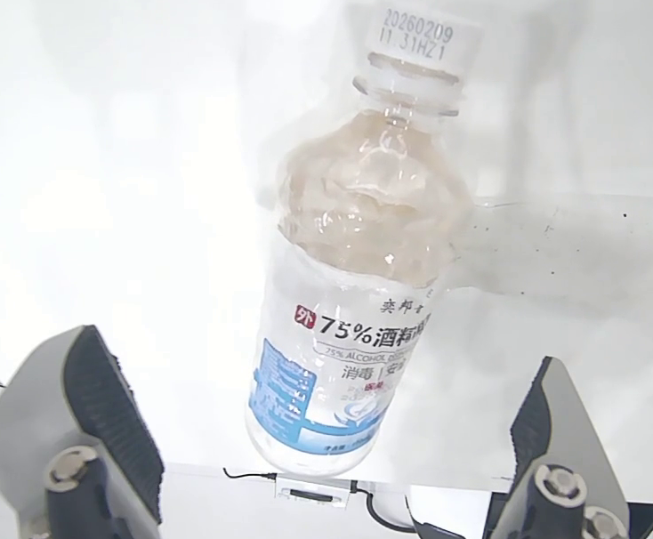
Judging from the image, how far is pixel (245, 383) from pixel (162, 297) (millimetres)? 71
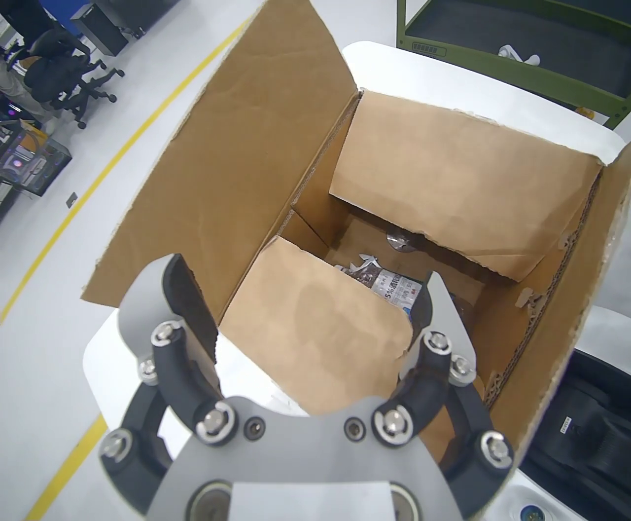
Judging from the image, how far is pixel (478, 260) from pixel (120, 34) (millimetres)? 3861
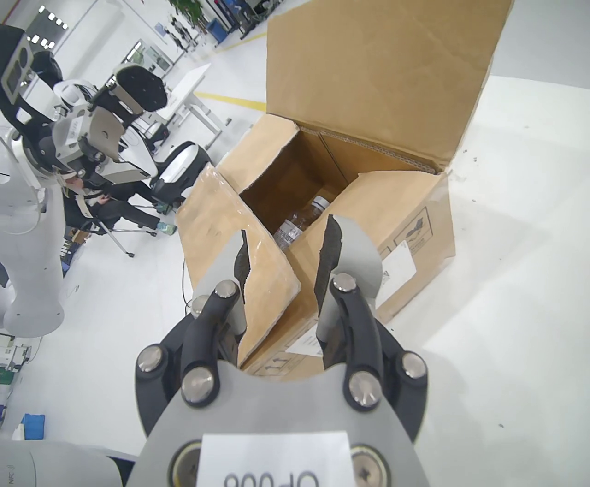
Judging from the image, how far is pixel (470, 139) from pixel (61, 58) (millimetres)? 7556
